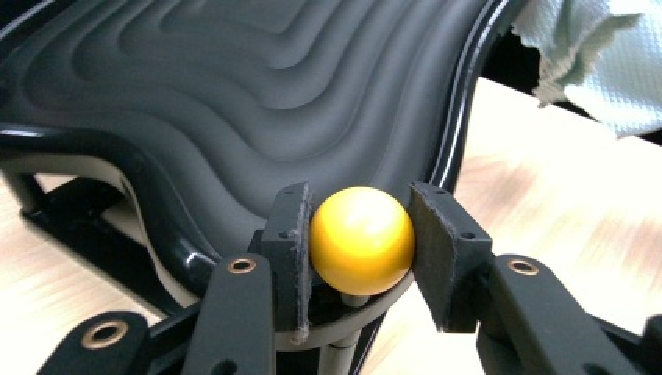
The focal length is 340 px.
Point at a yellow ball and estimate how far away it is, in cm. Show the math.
Position in the image: (361, 228)
Endpoints: (362, 188), (362, 294)
Apparent size = 294 - 188 = 106 px
True size ≈ 2.9 cm
Distance from the camera = focal length × true size / apparent size = 340 × 2.9 / 106 = 9.3 cm
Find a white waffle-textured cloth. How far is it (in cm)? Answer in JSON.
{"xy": [597, 36], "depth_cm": 19.3}
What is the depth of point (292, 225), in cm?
7.7
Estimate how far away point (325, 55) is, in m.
0.192
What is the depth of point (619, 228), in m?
0.315
